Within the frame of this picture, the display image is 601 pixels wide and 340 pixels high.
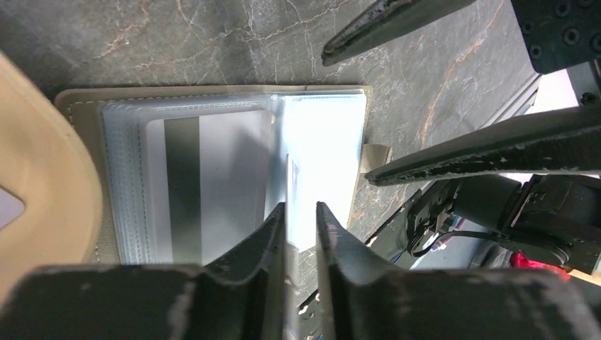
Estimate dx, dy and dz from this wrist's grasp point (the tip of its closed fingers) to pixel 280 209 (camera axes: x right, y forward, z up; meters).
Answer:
(-0.009, -0.018, 0.002)

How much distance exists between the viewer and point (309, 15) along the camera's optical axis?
0.146 meters

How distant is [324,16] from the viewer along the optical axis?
0.153m

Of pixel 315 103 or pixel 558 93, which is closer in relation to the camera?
pixel 315 103

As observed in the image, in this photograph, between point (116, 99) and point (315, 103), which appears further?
point (315, 103)

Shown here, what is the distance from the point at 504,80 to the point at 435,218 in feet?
0.667

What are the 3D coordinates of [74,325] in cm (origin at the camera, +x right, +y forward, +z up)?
(-2.3, 3.0, -1.5)

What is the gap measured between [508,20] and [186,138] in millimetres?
368

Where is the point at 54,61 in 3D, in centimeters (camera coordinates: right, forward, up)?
(-7.4, 9.0, 3.3)

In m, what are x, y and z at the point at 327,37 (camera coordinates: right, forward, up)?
(0.011, 0.159, 0.070)

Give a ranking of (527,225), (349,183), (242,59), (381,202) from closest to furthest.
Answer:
(242,59) < (349,183) < (381,202) < (527,225)

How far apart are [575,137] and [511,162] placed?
15 mm

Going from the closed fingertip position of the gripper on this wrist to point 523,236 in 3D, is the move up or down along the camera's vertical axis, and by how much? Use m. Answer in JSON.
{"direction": "down", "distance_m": 0.046}

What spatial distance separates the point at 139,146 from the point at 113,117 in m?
0.012

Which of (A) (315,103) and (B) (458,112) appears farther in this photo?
(B) (458,112)

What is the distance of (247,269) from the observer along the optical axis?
2.88 inches

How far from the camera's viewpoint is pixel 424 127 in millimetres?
274

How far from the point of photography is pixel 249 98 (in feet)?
0.428

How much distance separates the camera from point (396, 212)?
302 millimetres

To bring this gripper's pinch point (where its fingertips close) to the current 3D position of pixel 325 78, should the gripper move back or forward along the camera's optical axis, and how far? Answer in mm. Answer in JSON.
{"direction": "forward", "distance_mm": 19}

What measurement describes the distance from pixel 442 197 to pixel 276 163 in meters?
0.265

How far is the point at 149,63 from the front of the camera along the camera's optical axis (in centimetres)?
10.7

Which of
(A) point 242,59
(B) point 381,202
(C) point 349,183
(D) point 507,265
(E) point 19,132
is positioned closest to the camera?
(E) point 19,132

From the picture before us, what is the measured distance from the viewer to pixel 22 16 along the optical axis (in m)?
0.082

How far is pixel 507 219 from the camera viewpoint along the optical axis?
316 millimetres

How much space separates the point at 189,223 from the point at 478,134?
0.369 ft

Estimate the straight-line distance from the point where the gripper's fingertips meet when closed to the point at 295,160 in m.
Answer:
0.026
